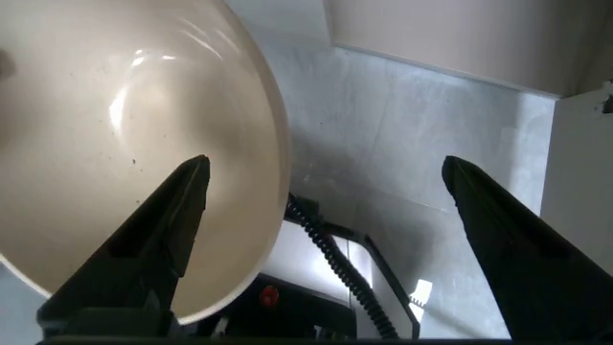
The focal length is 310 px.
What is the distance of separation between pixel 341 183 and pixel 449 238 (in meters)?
0.247

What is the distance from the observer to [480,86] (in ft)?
2.060

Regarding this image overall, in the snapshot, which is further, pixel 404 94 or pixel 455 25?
pixel 404 94

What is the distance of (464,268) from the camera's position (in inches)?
25.32

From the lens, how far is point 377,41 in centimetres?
49.7

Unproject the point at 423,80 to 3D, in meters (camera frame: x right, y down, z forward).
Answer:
(0.242, -0.189, 0.646)

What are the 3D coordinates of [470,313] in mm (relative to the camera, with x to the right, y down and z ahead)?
(337, 287, 644)

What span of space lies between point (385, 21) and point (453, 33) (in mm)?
104

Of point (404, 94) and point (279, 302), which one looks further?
point (404, 94)

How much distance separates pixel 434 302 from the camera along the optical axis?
655 mm

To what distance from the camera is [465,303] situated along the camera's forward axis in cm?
64.5

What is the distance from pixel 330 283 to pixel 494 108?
47.4 cm

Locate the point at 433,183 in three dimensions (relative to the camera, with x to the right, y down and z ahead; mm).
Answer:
(262, 21, 648)

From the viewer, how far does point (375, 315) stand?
1.425ft

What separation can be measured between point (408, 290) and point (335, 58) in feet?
1.682

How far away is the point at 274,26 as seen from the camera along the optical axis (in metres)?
0.498

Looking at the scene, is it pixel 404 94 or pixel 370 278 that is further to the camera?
pixel 404 94

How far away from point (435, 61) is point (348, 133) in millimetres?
233

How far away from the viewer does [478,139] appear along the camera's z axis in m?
0.632

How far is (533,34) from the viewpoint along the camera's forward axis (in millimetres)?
462

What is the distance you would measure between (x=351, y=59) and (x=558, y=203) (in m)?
0.447
